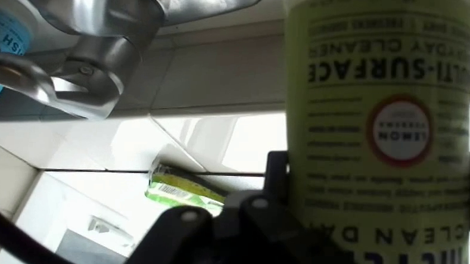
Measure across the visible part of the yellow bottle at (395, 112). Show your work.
True size: about 5.9 cm
Edge pixels: (286, 112), (469, 112)
Apparent size = 469 - 286 = 183 px
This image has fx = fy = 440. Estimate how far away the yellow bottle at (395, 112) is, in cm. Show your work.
Depth = focal length * true size / apparent size = 440 * 5.9 / 183 = 14.2 cm
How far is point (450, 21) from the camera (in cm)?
13.6
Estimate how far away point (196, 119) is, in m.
0.390
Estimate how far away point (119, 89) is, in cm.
35.5
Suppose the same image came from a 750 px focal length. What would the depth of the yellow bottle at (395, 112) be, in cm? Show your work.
Depth = focal length * true size / apparent size = 750 * 5.9 / 183 = 24.2 cm
